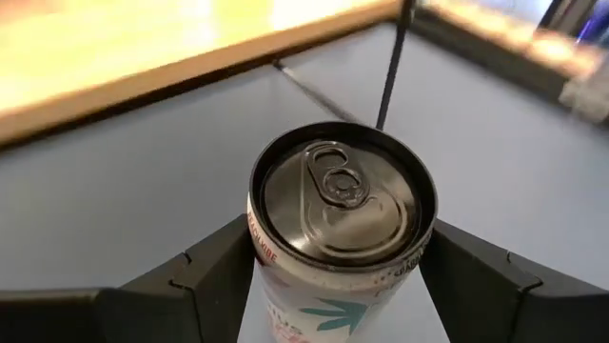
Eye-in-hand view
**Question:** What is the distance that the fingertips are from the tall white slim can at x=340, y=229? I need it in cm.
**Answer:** 3

